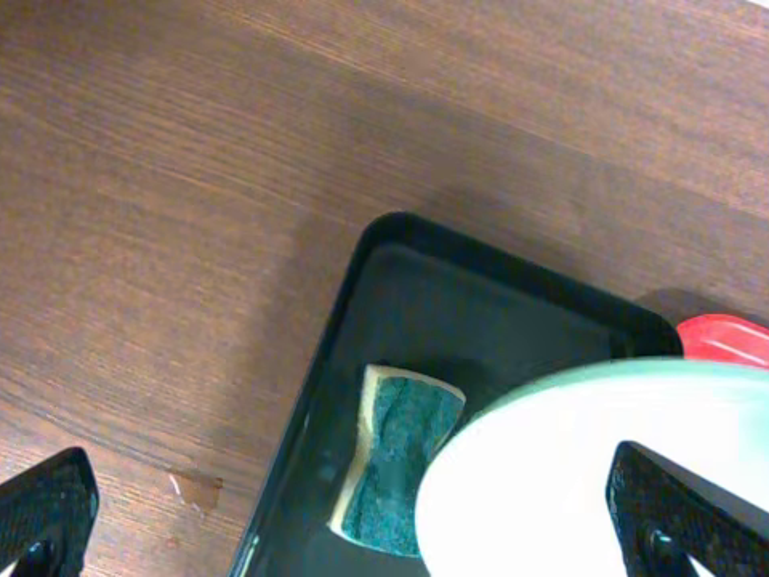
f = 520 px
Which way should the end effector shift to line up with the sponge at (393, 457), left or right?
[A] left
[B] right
B
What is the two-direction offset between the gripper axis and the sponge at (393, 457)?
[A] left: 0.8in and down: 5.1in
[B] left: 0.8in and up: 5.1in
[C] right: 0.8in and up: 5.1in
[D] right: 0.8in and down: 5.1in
D
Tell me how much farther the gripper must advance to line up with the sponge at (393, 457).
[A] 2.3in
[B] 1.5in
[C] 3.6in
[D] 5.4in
D
